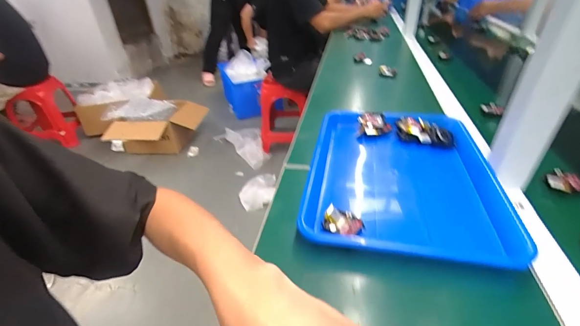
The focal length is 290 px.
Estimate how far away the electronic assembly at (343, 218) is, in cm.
36.1
